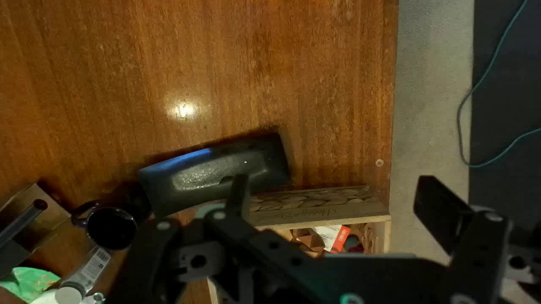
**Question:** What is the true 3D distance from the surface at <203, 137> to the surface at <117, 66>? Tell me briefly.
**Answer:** The distance is about 17.9 centimeters.

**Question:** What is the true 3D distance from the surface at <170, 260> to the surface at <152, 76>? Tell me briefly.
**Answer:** The distance is about 47.1 centimeters.

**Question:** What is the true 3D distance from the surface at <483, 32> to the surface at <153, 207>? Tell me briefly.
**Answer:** The distance is about 150.9 centimeters.

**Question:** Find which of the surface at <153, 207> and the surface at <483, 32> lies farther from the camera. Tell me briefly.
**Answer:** The surface at <483, 32> is the farther one.

